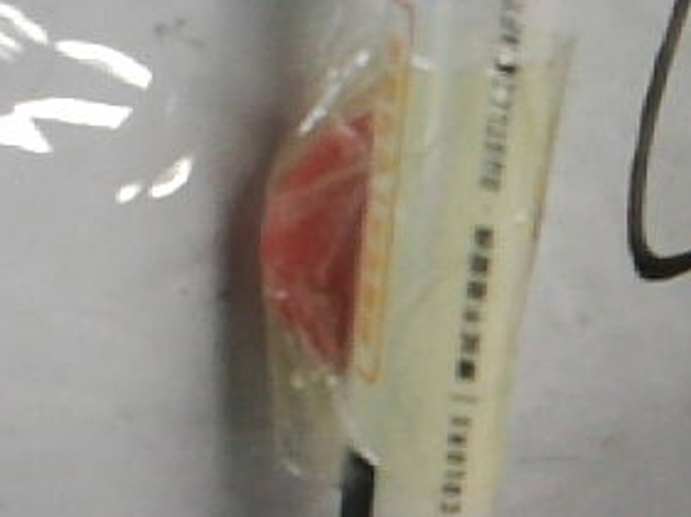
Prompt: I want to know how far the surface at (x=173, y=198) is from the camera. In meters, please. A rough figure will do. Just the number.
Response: 0.12

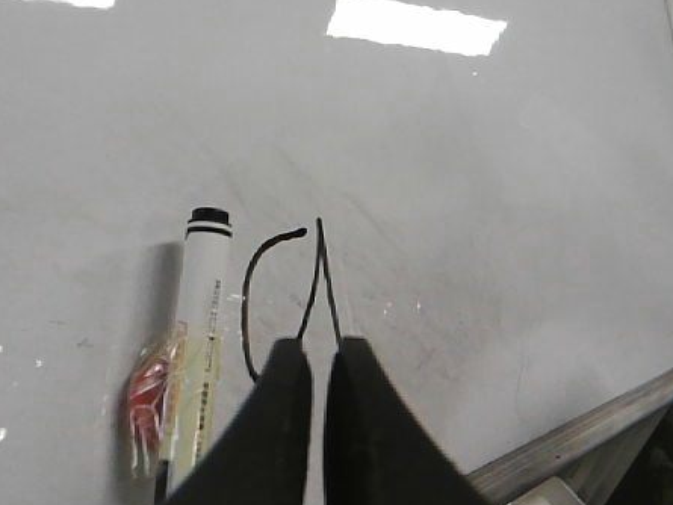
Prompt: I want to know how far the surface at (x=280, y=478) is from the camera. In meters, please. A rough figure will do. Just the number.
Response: 0.08

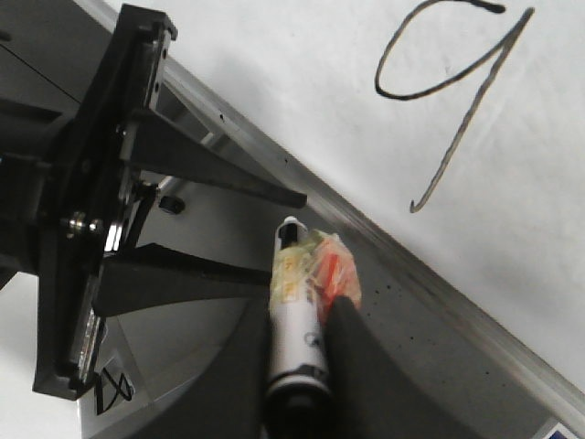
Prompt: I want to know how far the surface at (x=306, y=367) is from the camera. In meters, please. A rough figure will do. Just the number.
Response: 0.09

